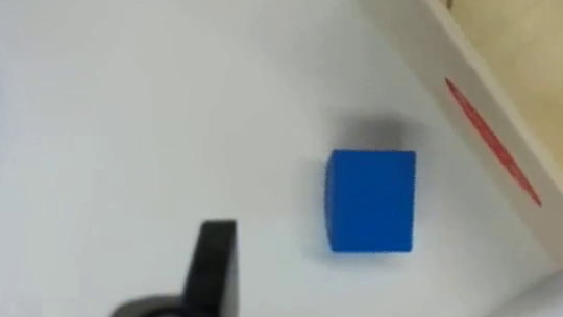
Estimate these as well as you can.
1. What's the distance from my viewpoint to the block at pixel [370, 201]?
Around 10.5 inches.
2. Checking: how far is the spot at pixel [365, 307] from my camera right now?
Around 11.5 inches.
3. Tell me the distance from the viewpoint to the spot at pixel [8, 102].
Around 10.5 inches.
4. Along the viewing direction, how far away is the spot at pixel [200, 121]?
Around 10.8 inches.
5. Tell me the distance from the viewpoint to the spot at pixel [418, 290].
Around 11.5 inches.
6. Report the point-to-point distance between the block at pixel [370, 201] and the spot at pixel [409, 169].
Around 0.7 inches.
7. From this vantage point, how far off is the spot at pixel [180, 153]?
Around 10.8 inches.
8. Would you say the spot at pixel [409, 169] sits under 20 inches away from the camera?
Yes.
